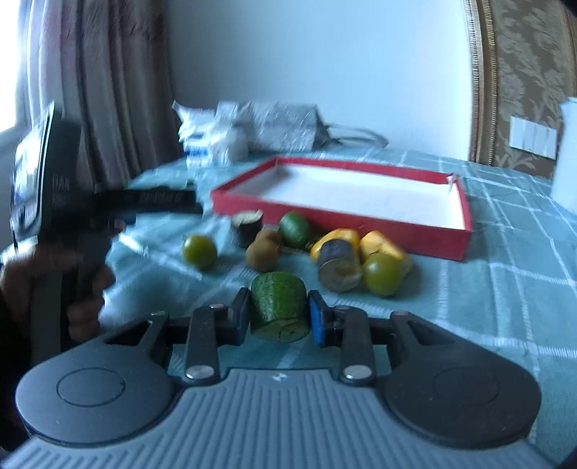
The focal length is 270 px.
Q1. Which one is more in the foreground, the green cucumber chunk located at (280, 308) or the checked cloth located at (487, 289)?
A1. the green cucumber chunk

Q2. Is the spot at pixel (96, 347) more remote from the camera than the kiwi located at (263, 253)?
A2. no

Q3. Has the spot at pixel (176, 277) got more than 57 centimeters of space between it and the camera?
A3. no

